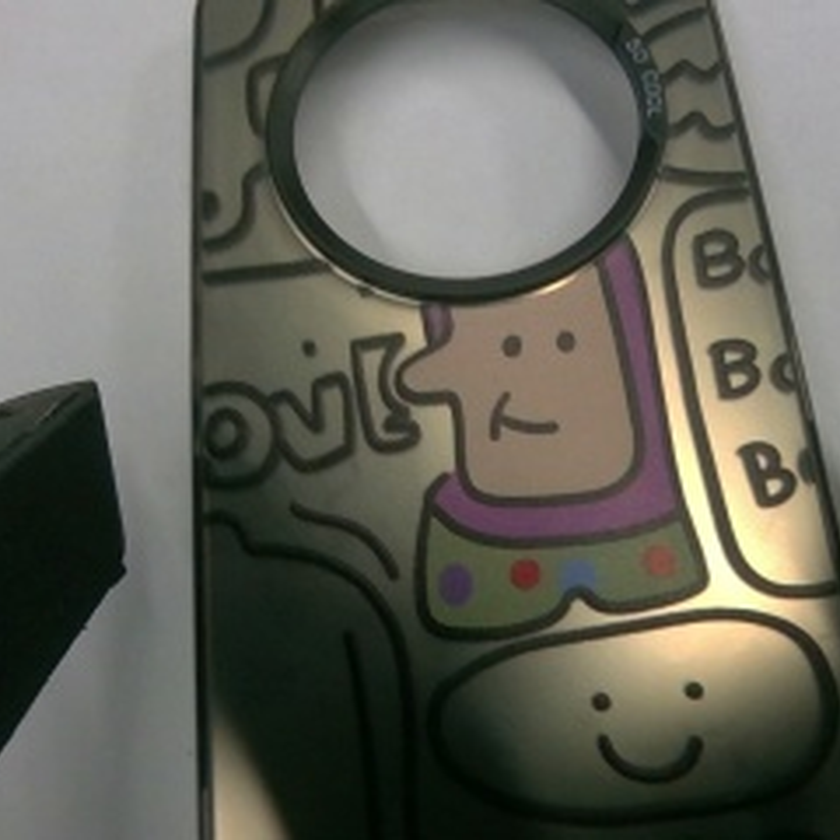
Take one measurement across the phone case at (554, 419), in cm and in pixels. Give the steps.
Actual span: about 7.6 cm
Edge pixels: (197, 419), (806, 419)
Apparent span = 806 - 197 = 609 px
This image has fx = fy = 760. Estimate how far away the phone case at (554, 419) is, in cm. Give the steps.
Depth = focal length * actual span / apparent span = 760 * 7.6 / 609 = 9.5 cm
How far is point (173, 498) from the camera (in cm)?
10.7
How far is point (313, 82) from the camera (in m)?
0.12
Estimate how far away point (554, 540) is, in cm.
9.1
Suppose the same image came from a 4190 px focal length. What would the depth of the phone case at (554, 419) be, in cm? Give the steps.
Depth = focal length * actual span / apparent span = 4190 * 7.6 / 609 = 52.3 cm
